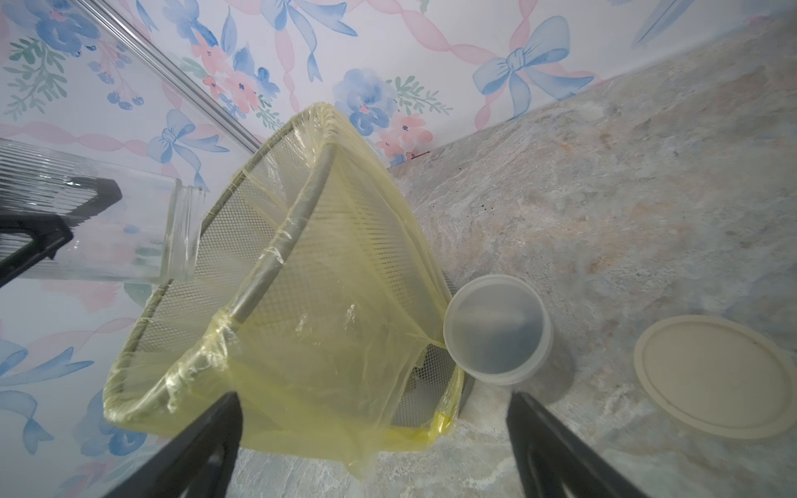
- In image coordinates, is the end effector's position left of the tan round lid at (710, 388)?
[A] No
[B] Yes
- B
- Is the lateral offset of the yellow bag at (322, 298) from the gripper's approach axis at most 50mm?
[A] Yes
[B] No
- A
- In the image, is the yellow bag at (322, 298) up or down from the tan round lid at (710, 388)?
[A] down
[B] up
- B
